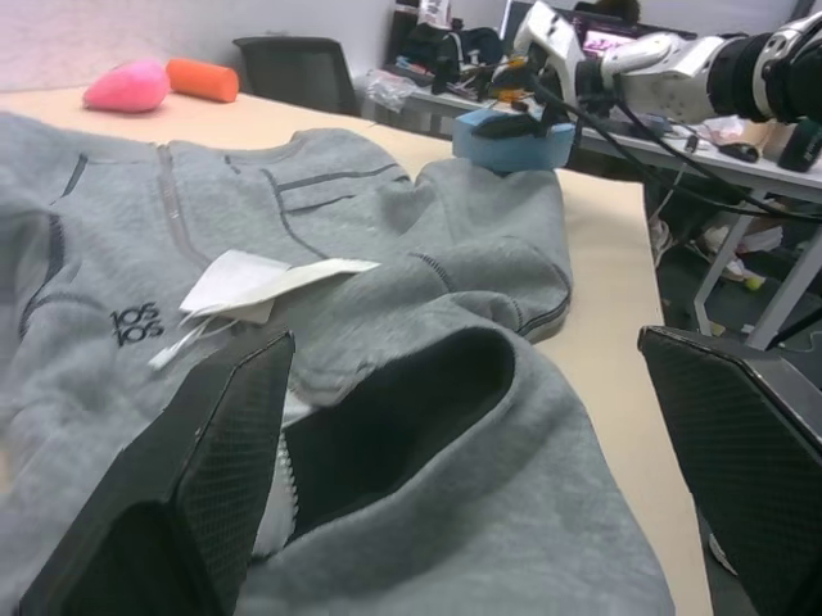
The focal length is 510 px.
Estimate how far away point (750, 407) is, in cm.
6.9
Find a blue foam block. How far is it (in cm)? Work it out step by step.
Pixel: (529, 153)
Edge pixels: (454, 134), (569, 153)
Apparent size = sqrt((569 - 454)^2 + (153 - 134)^2) = 117 px
Physical size: about 11.4 cm
Depth = focal length * physical size / apparent size = 510 * 11.4 / 117 = 49.7 cm
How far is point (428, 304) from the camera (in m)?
0.27
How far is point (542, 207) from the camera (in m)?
0.42
